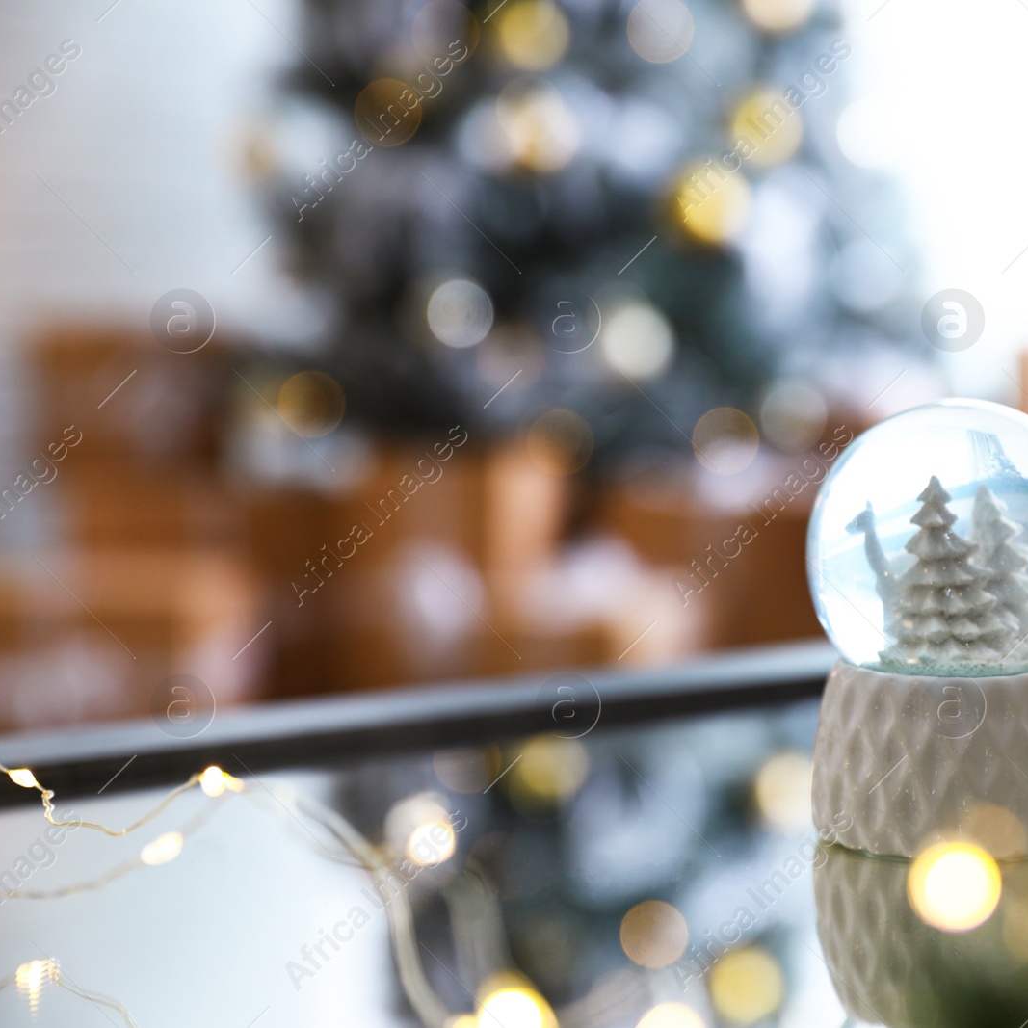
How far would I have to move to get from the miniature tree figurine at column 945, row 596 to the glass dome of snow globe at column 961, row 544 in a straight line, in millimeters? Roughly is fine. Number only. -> 12
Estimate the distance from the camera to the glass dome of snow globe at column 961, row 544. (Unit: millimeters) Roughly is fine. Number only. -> 361
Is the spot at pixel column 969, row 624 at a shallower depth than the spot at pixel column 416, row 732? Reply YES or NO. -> YES
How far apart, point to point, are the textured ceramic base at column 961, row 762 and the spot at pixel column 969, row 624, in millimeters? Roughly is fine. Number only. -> 31
